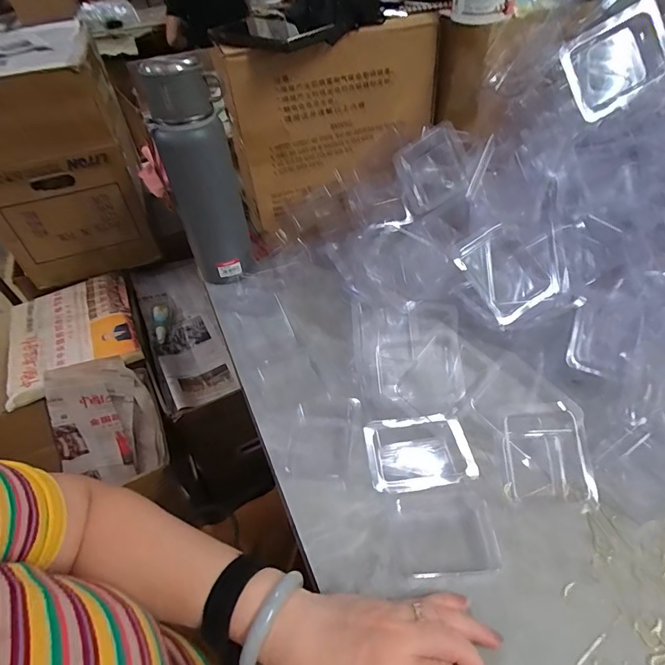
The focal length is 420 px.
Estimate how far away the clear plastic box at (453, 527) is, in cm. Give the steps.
Edge pixels: (393, 533), (495, 534)
Actual size: about 8.5 cm
Apparent size = sqrt((495 - 393)^2 + (534 - 533)^2) = 102 px
Depth = focal length * actual size / apparent size = 420 * 8.5 / 102 = 35.0 cm
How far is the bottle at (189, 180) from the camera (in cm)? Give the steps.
Edge pixels: (162, 56), (231, 281)
Actual size: about 30.2 cm
Apparent size = sqrt((231 - 162)^2 + (281 - 56)^2) = 235 px
Depth = focal length * actual size / apparent size = 420 * 30.2 / 235 = 54.0 cm
